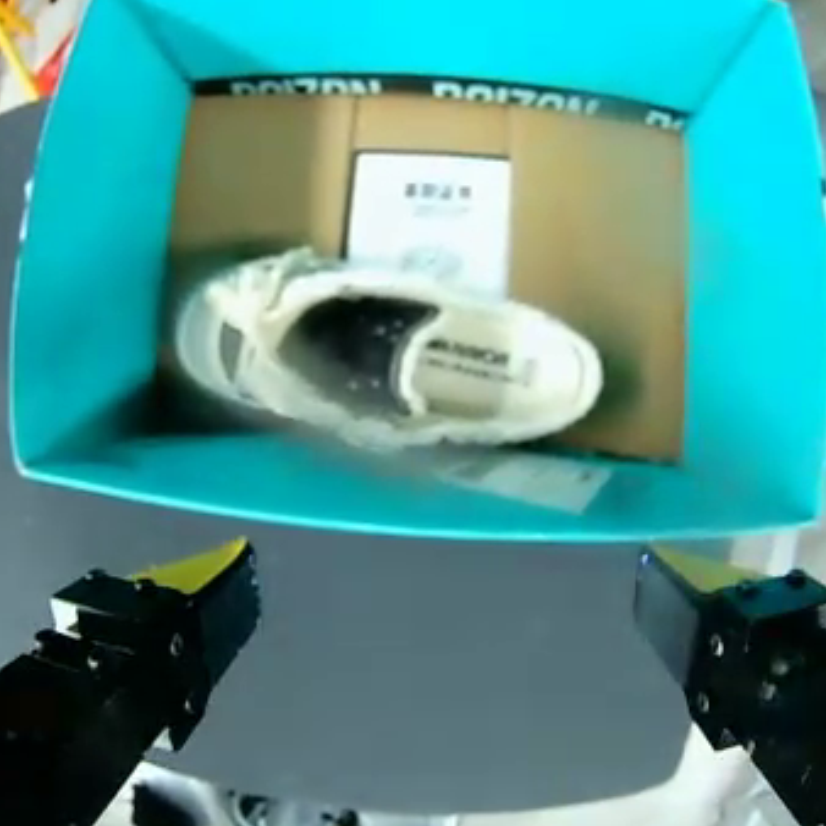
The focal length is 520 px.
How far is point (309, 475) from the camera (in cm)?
24.9
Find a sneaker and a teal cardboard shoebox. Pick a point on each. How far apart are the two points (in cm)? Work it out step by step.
Sneaker: pixel (377, 355), depth: about 26.9 cm
Teal cardboard shoebox: pixel (697, 47), depth: about 24.8 cm
Difference across the image: about 27.0 cm
Depth difference = 26.9 - 24.8 = 2.1 cm
Total distance = sqrt(difference across the image^2 + depth difference^2) = sqrt(27.0^2 + 2.1^2) = 27.1 cm
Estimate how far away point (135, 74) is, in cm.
25.2
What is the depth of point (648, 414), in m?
0.341
